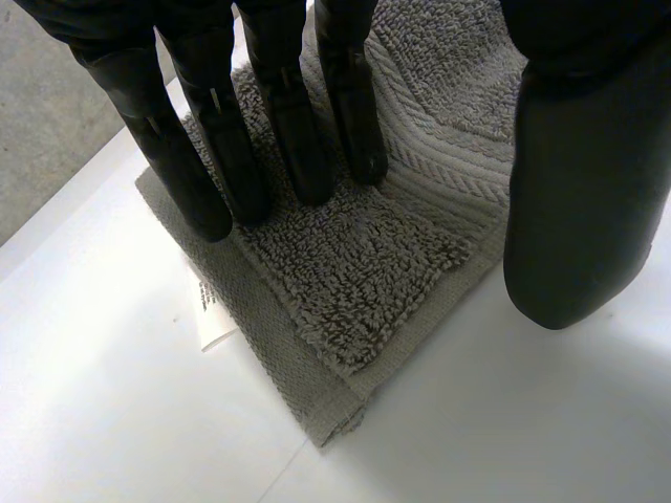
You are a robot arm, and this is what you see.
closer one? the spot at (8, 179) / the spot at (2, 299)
spot at (2, 299)

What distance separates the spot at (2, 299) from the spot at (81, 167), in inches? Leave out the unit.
9.6

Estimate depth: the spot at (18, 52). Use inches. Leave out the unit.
17.9

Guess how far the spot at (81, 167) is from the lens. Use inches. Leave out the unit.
20.5

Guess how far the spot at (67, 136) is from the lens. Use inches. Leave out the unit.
19.8

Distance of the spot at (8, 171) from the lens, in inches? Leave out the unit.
18.9

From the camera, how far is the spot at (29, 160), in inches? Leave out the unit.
19.3

